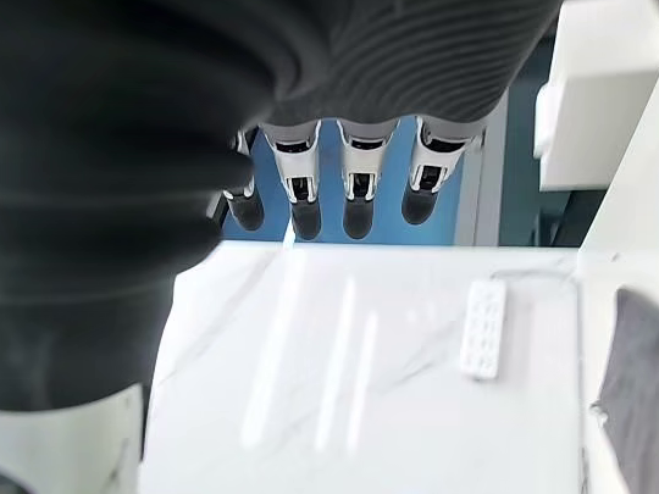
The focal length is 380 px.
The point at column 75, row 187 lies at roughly 5 cm from the camera.
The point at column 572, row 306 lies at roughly 79 cm from the camera.
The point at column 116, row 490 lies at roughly 6 cm from the camera.
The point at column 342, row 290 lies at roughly 98 cm from the camera.
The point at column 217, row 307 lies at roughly 108 cm from the camera.
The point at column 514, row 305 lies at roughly 83 cm from the camera.
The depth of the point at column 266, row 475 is 83 cm.
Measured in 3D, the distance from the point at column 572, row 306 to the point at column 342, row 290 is 50 cm.
